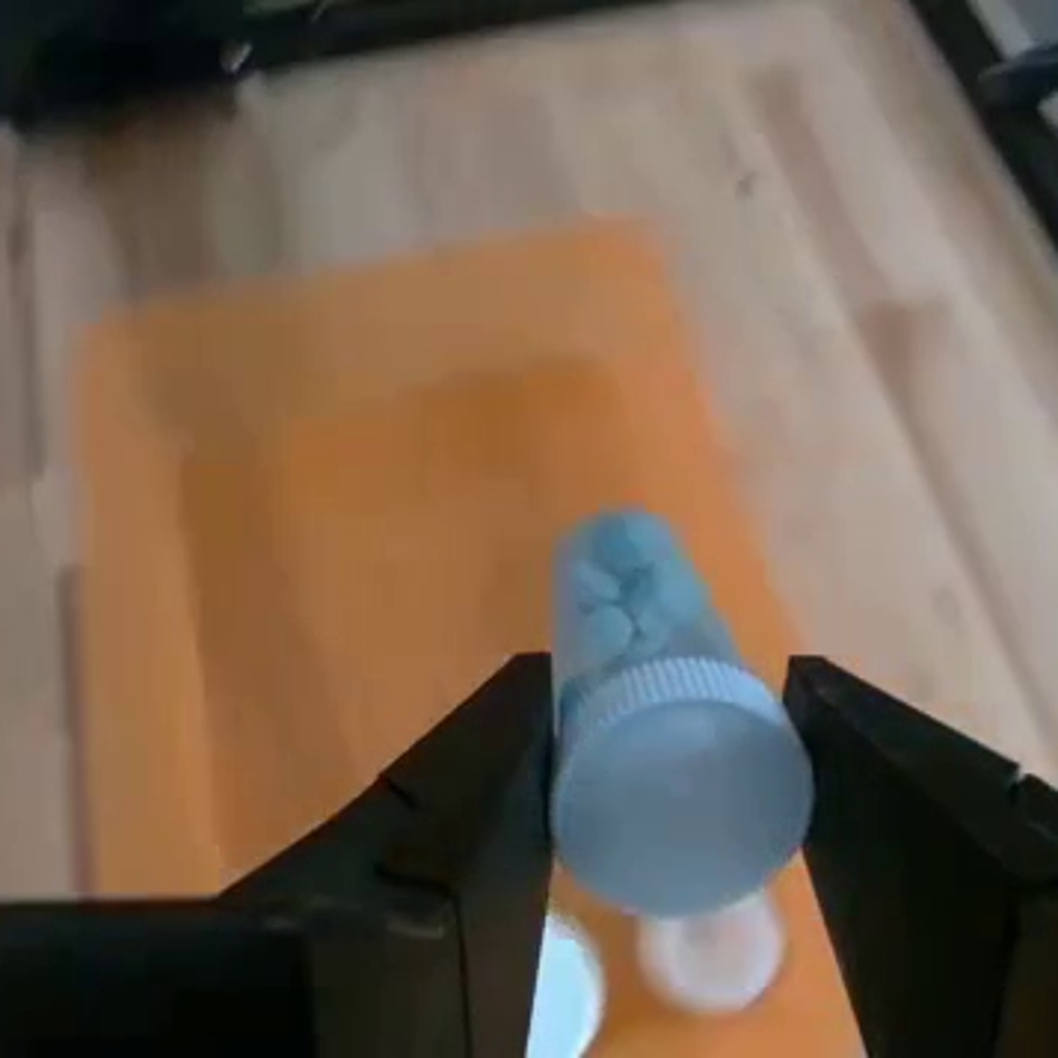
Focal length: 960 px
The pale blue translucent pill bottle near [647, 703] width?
0.022 m
